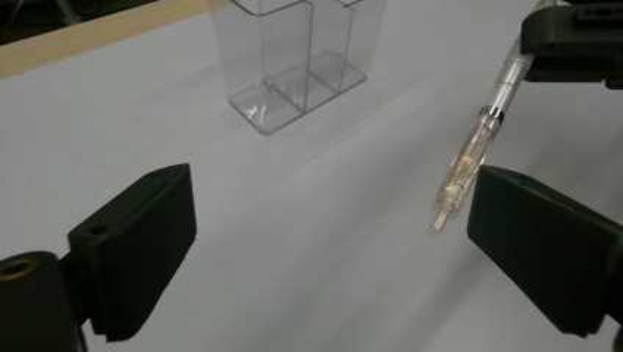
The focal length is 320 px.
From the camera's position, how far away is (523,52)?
0.153 meters

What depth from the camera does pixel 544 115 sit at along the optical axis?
0.983ft

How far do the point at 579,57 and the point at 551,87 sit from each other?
8.28 inches

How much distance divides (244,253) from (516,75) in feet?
0.594

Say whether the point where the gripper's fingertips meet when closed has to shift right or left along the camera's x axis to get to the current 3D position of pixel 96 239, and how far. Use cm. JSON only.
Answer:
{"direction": "left", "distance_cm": 5.1}

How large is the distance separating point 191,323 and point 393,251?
0.427 feet

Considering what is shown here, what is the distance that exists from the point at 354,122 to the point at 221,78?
135 millimetres

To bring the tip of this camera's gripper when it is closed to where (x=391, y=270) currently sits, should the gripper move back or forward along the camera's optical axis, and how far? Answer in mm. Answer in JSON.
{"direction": "forward", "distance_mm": 90}

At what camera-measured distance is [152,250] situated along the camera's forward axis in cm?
7.4

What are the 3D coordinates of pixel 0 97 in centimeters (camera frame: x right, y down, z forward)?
(-27.1, -6.9, 27.7)

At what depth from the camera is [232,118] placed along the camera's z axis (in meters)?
0.276

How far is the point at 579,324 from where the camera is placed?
2.61 inches

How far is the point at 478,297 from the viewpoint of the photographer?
0.644 ft

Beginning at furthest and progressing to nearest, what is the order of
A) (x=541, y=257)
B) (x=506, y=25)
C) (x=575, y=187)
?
(x=506, y=25) → (x=575, y=187) → (x=541, y=257)

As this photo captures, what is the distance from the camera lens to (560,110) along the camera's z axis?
30.5cm

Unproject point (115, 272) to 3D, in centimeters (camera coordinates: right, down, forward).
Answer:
(-3.9, 1.9, 6.2)

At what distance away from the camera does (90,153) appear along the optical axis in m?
0.246

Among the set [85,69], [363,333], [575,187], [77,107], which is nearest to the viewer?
[363,333]

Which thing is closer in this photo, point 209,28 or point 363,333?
point 363,333

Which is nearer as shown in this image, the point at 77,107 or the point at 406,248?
the point at 406,248

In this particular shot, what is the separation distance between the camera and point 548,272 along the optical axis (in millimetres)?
73

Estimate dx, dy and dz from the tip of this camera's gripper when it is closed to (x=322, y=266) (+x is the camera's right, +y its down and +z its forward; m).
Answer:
(-0.003, 0.050, 0.090)

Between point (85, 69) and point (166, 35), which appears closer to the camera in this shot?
point (85, 69)

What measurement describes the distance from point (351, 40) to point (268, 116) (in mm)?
91

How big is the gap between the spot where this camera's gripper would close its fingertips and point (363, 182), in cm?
13.2

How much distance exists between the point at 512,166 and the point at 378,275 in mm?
152

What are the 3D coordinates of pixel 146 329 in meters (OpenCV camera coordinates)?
(-0.093, 0.086, 0.177)
